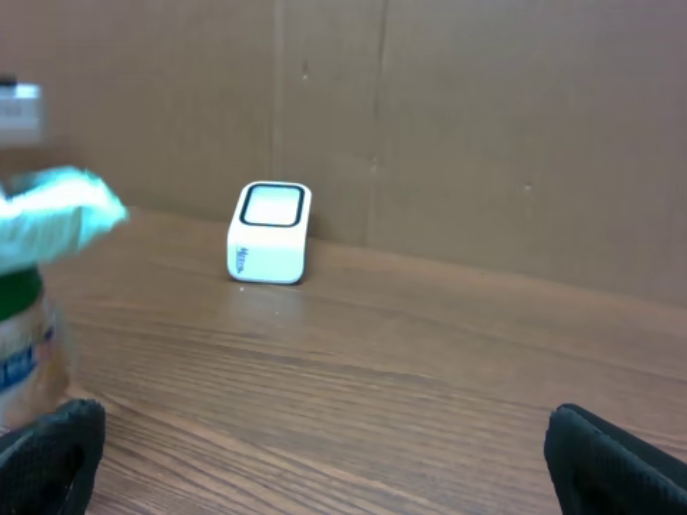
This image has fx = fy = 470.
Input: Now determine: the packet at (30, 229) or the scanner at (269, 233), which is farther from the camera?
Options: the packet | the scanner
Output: the scanner
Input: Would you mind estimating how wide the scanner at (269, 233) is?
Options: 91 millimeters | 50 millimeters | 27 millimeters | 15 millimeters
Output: 91 millimeters
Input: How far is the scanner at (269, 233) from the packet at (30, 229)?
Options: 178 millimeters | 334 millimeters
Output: 334 millimeters
